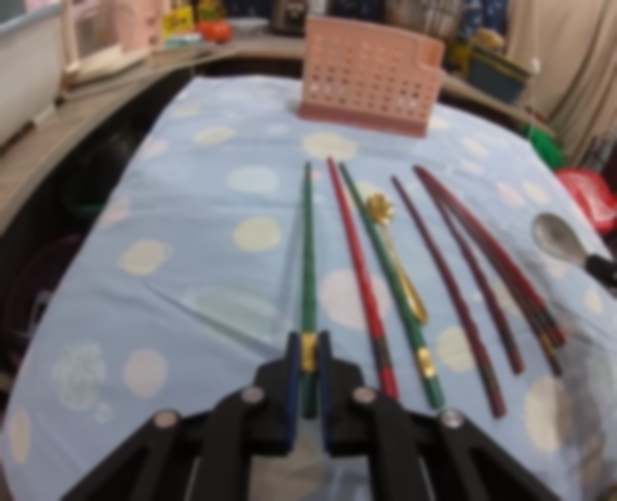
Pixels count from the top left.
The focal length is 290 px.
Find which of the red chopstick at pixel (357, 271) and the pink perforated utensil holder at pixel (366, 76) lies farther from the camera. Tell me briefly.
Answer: The pink perforated utensil holder sits farther back.
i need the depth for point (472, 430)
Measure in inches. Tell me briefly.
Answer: Somewhere near 2.0 in.
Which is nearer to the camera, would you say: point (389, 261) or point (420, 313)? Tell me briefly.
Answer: That would be point (420, 313).
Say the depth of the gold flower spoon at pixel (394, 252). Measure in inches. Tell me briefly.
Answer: Somewhere near 8.4 in.
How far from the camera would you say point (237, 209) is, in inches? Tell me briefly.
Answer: The camera is 9.0 in from point (237, 209).
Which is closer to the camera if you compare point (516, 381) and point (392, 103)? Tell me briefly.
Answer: Point (516, 381) is in front.
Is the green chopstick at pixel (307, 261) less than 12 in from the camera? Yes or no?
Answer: Yes
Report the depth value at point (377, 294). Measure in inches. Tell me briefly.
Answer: It's roughly 7.4 in from the lens.
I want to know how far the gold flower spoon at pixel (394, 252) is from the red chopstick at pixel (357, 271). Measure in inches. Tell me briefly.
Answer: Estimated: 1.5 in.
